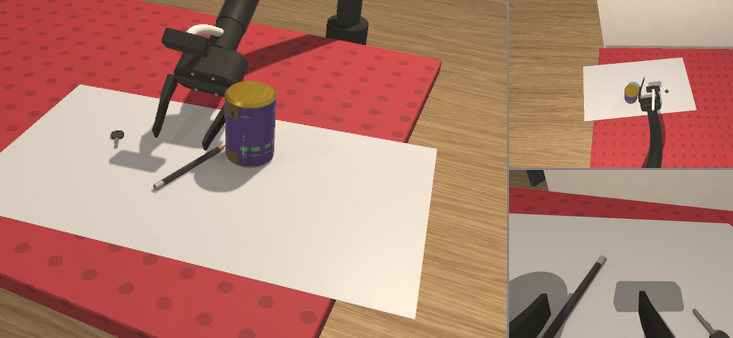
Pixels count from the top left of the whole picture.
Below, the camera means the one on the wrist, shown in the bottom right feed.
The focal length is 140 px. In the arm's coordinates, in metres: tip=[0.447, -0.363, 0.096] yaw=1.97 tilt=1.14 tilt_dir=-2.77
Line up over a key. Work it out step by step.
Key: at (709, 327)
Going straight down, the gripper lands at: (596, 319)
Error right in the picture ≈ 0.113 m
Error up in the picture ≈ -0.010 m
Picture right, in the arm's axes = (cos(yaw), sin(yaw)) = (cos(1.97), sin(1.97)) = (-0.389, 0.921)
Picture up, in the arm's axes = (-sin(yaw), cos(yaw)) = (-0.921, -0.389)
Move = error right × picture right + error up × picture up = 0.113 × (-0.389, 0.921) + (-0.010) × (-0.921, -0.389) = (-0.035, 0.108) m
New position = tip + move = (0.447, -0.363) + (-0.035, 0.108) = (0.412, -0.255) m
Distance to move = √((-0.035)² + 0.108²) = 0.114 m
Lined up to begin with (within 0.02 m)? 0.114 ≥ 0.02, so no
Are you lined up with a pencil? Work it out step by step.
Pencil: at (573, 300)
Going straight down, the gripper lands at: (596, 319)
Error right in the picture ≈ -0.023 m
Error up in the picture ≈ 0.016 m
Picture right, in the arm's axes = (cos(yaw), sin(yaw)) = (cos(1.97), sin(1.97)) = (-0.389, 0.921)
Picture up, in the arm's axes = (-sin(yaw), cos(yaw)) = (-0.921, -0.389)
Move = error right × picture right + error up × picture up = -0.023 × (-0.389, 0.921) + 0.016 × (-0.921, -0.389) = (-0.006, -0.027) m
New position = tip + move = (0.447, -0.363) + (-0.006, -0.027) = (0.441, -0.390) m
Distance to move = √((-0.006)² + (-0.027)²) = 0.028 m
Lined up (within 0.02 m)? 0.028 ≥ 0.02, so no
